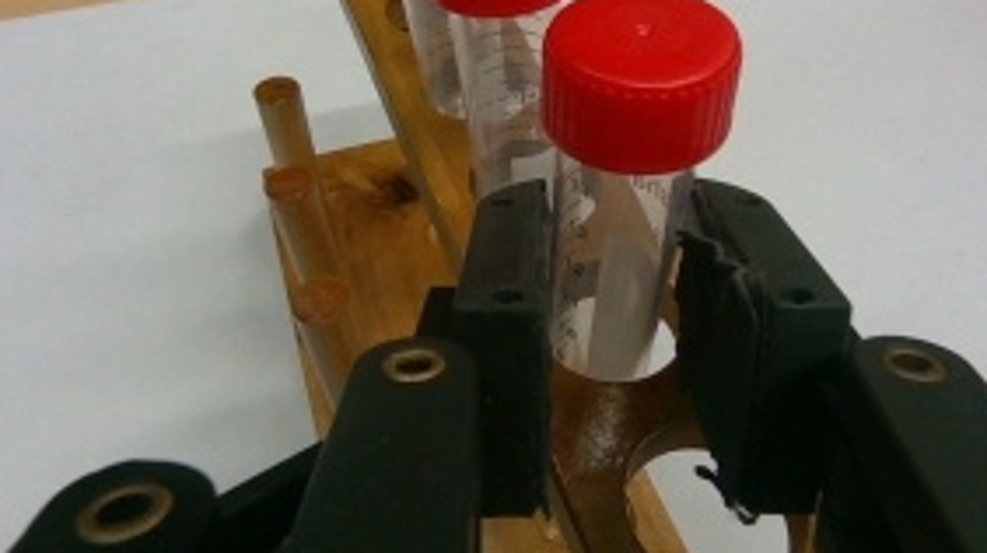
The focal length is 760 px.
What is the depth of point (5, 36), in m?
0.30
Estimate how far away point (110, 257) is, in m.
0.23
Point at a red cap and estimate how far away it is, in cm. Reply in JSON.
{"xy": [642, 54], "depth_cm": 7.0}
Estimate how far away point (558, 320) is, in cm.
9.1
